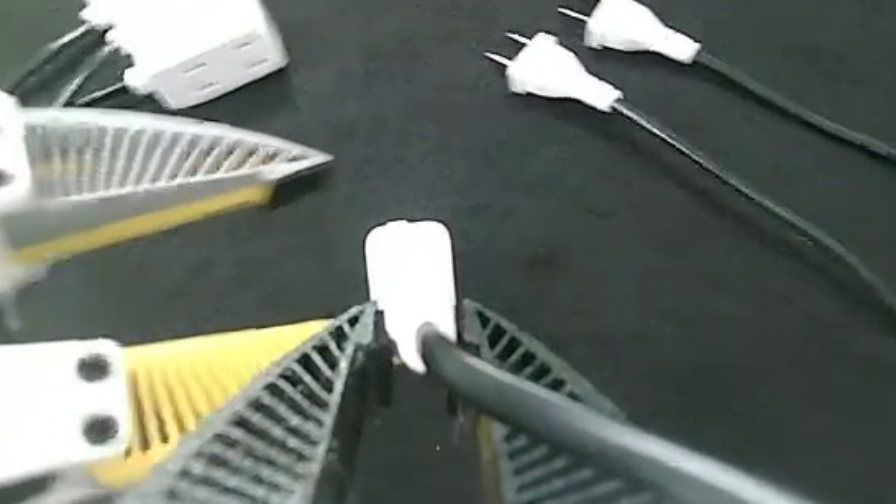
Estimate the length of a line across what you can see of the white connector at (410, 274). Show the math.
True span ≈ 2.6 cm
Endpoints: (405, 221), (420, 373)
Span in pixels = sqrt((420 - 405)^2 + (373 - 221)^2) = 153 px
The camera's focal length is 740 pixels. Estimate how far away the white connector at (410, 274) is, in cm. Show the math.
Depth = focal length * true span / span in pixels = 740 * 2.6 / 153 = 12.6 cm
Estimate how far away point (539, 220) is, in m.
0.251
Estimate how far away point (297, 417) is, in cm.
9.4
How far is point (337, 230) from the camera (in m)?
0.255
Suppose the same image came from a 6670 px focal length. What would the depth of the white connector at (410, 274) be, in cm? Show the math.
Depth = focal length * true span / span in pixels = 6670 * 2.6 / 153 = 113.3 cm
